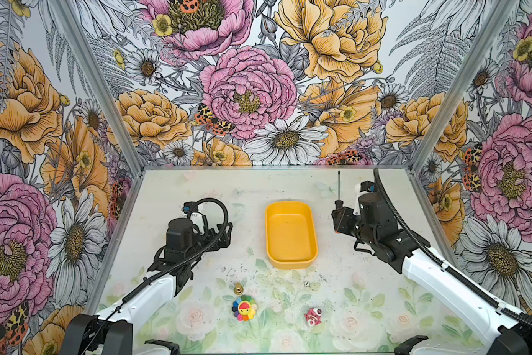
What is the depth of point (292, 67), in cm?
95.4
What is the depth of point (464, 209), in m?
0.986
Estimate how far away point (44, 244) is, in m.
0.748
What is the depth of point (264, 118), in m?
1.092
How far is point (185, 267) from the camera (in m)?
0.671
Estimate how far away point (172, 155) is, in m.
1.232
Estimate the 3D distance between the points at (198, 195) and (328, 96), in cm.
60.7
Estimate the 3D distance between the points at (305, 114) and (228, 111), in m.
0.283
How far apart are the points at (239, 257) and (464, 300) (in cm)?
65.0
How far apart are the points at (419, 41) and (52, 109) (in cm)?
107.4
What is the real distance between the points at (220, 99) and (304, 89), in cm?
29.7
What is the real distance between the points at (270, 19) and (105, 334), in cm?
86.7
